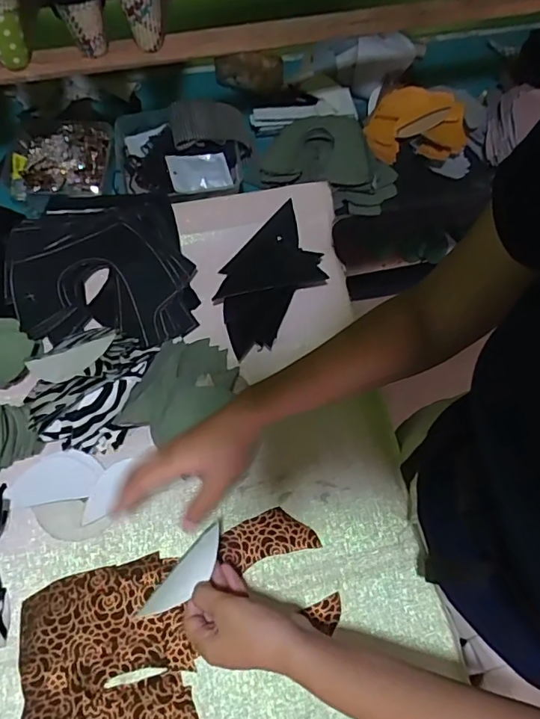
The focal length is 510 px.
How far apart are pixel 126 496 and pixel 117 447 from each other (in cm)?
13.7

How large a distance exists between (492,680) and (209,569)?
288 mm

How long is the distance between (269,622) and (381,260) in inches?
41.59

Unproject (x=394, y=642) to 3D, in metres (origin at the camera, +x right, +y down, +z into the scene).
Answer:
(0.122, 0.278, 0.497)

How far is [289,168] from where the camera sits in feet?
2.90

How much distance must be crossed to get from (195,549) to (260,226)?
42.2 centimetres

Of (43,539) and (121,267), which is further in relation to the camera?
(121,267)

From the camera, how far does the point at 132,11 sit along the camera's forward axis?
24.07 inches

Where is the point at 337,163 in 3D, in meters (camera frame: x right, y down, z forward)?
(0.117, -0.338, 0.871)

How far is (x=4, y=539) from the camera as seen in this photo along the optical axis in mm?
522

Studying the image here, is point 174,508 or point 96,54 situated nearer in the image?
point 174,508

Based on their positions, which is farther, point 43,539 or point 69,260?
point 69,260

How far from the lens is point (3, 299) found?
2.052ft

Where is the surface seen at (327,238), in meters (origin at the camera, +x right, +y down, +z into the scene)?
(0.078, -0.165, 0.691)

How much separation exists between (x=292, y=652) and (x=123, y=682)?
0.675ft

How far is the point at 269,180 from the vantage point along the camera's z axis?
87.8 cm

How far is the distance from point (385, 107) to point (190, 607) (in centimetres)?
87.2

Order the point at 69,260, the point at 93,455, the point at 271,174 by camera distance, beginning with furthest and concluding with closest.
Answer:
1. the point at 271,174
2. the point at 69,260
3. the point at 93,455

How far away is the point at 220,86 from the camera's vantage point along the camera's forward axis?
1.01 metres

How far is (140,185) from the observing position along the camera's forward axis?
32.98 inches

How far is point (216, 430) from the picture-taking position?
44.3 cm

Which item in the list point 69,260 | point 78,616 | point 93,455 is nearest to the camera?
point 78,616

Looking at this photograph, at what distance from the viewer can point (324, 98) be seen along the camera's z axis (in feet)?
2.99
